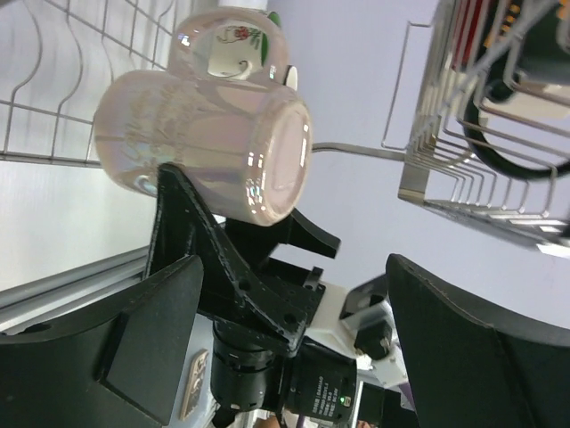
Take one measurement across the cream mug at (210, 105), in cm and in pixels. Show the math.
Actual size ≈ 12.4 cm
Endpoints: (117, 79), (311, 134)
Apparent size = sqrt((311 - 117)^2 + (134 - 79)^2) = 202 px
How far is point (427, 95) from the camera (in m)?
0.335
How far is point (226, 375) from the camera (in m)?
0.272
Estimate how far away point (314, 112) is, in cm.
83.6
